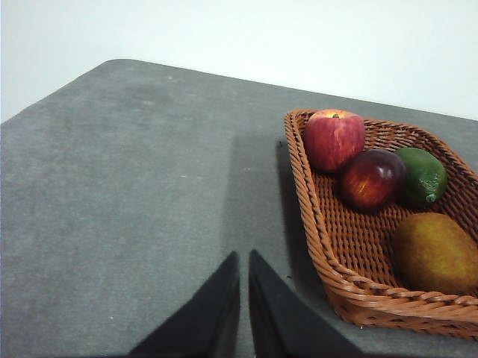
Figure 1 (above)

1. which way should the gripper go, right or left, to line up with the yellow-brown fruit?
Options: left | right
right
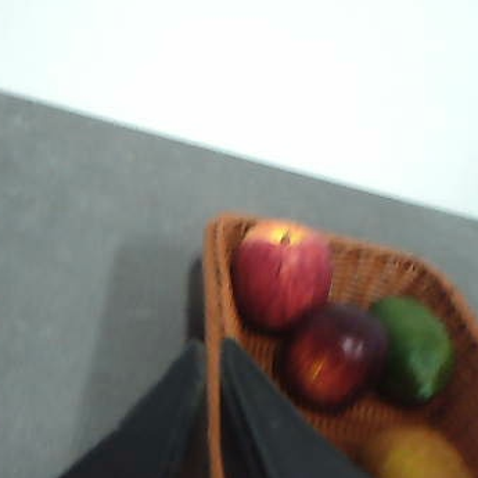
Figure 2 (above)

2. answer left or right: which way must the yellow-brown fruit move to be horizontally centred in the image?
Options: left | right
left
